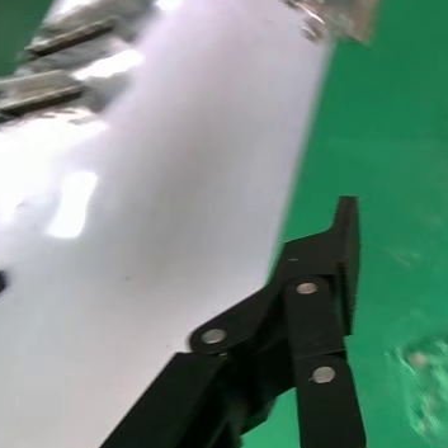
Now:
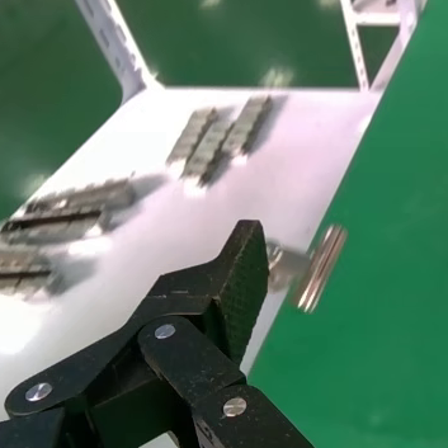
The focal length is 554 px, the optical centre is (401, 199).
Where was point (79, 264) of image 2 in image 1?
[112, 79]
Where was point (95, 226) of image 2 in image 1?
[116, 39]
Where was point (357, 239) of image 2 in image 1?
out of view
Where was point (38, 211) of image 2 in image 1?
[54, 36]
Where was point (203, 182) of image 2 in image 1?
out of view
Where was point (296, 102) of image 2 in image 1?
out of view
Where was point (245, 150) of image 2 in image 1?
out of view
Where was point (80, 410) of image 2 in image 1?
on the gripper
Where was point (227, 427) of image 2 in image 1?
on the gripper
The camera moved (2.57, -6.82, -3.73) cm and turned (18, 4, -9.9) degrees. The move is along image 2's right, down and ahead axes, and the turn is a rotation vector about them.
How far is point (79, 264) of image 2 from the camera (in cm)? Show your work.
Same point in image 1: (112, 79)
Lens distortion: small
With the camera's turn undone = (112, 79) rotated by (-18, -4, 9.9) degrees = (82, 202)
Disparity in y = 202 - 264 = -62 px
Pixels from centre = 202 - 199 = 3 px
Depth = (focal length * move down - pixels from centre * move ahead) / disparity = (554 * (-6.82) - 3 * (-3.73)) / (-62) = (-3778.28 - (-11.19)) / (-62) = -3767.09 / (-62) = 60.8 cm
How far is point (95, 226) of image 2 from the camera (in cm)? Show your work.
Same point in image 1: (116, 39)
Lens distortion: small
With the camera's turn undone = (116, 39) rotated by (-18, -4, 9.9) degrees = (99, 165)
Disparity in y = 165 - 226 = -61 px
Pixels from centre = 165 - 199 = -34 px
Depth = (focal length * move down - pixels from centre * move ahead) / disparity = (554 * (-6.82) - (-34) * (-3.73)) / (-61) = (-3778.28 - 126.82) / (-61) = -3905.1 / (-61) = 64.0 cm
